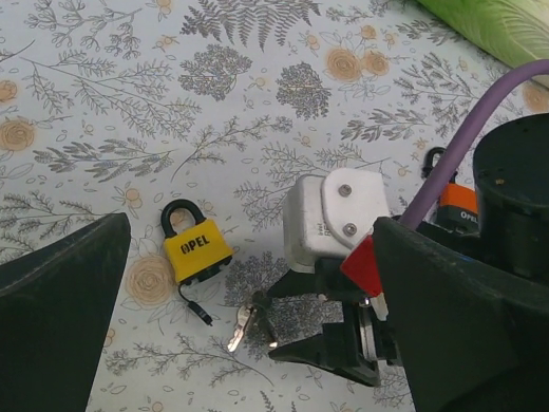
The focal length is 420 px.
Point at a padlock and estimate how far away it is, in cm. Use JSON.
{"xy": [200, 250], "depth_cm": 31.9}
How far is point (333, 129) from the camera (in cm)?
41.4
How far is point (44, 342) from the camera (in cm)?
9.2
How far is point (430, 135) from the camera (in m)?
0.445
